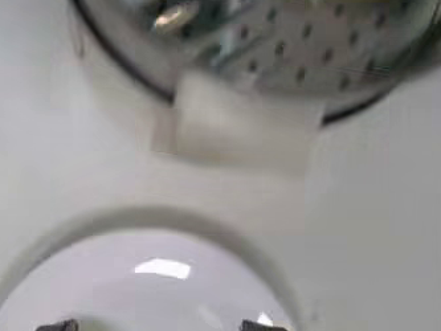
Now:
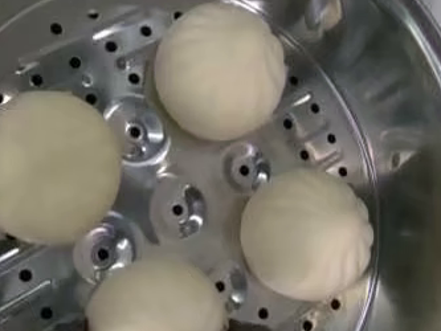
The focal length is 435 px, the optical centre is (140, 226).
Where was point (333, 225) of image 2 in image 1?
out of view
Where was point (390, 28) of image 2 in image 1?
out of view
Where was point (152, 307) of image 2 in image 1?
out of view
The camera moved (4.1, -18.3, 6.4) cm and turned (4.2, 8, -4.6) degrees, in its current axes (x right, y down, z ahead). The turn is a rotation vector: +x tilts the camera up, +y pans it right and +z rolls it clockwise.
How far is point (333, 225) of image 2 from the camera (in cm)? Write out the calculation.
In image 1: out of view, so can't triangulate
Depth ≈ 22.2 cm
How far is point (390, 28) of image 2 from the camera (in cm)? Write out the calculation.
In image 1: out of view, so can't triangulate
Depth ≈ 22.3 cm
